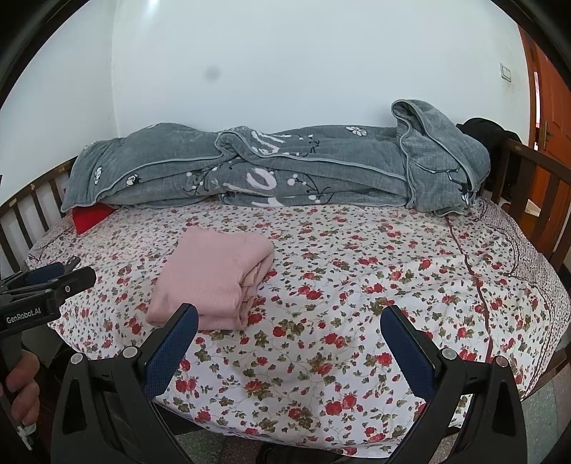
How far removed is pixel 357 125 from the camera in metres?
0.817

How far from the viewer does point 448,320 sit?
259 mm

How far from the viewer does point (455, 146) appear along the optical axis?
47.5 cm

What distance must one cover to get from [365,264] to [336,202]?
0.967 feet

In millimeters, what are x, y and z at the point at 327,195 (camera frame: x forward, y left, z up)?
(655, -117, 145)

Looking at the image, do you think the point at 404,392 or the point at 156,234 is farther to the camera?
the point at 156,234

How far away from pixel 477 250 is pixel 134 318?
0.800 meters

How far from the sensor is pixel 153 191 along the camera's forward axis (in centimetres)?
69.0

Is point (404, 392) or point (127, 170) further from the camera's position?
point (127, 170)

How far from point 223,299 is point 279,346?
10.1 centimetres

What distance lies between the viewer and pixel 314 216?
612 millimetres

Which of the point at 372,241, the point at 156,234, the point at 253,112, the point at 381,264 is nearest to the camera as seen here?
the point at 381,264

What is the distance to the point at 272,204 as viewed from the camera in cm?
68.0

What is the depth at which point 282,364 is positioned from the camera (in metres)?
0.263

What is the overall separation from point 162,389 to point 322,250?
42.8 cm

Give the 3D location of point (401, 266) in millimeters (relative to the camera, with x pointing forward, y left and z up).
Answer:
(373, -209, -43)

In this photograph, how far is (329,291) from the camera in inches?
13.98

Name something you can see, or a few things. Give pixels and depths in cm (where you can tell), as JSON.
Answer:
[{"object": "red cushion", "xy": [91, 216]}, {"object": "folded pink garment", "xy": [213, 278], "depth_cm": 31.7}, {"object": "grey quilt", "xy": [285, 167], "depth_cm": 65.1}]
